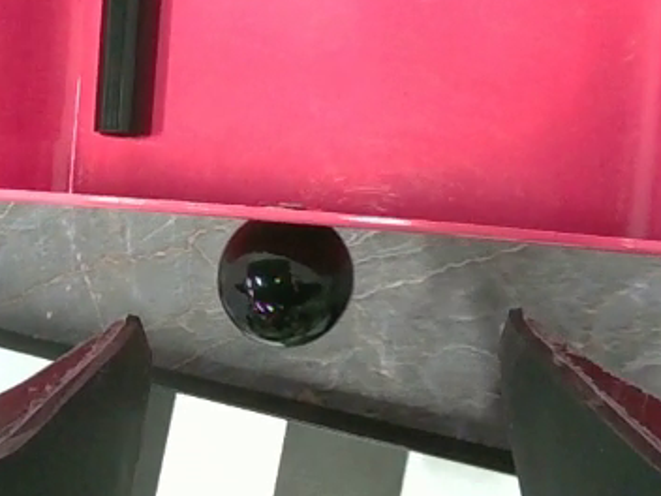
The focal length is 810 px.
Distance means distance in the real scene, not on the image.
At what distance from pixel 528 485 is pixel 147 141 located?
0.138m

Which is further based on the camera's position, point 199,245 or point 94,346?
point 199,245

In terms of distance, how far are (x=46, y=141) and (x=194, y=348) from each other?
92 mm

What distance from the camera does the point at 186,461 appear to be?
232 millimetres

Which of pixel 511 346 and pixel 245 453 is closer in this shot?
pixel 511 346

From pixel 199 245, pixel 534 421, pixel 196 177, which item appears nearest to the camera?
pixel 534 421

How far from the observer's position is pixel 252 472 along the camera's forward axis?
8.84 inches

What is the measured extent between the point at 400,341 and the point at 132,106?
10.7 cm

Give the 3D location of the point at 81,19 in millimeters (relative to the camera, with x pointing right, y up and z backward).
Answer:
(-68, 63, -222)

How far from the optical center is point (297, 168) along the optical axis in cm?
20.5

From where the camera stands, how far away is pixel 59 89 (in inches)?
8.67

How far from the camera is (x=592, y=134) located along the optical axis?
18.0 centimetres

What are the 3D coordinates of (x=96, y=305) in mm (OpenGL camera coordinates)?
(-85, -21, -295)

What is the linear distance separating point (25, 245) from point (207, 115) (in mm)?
132

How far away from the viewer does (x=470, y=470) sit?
20.4 centimetres

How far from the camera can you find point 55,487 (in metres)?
0.099

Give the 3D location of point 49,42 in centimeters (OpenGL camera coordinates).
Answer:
(-7.5, 5.5, -21.7)

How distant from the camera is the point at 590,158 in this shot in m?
0.179

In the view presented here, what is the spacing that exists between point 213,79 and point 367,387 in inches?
4.17

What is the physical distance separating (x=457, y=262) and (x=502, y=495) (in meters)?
0.075

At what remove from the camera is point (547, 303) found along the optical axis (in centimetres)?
23.9

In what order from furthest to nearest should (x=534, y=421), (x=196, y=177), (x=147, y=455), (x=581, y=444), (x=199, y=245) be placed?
(x=199, y=245)
(x=147, y=455)
(x=196, y=177)
(x=534, y=421)
(x=581, y=444)

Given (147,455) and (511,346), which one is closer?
(511,346)
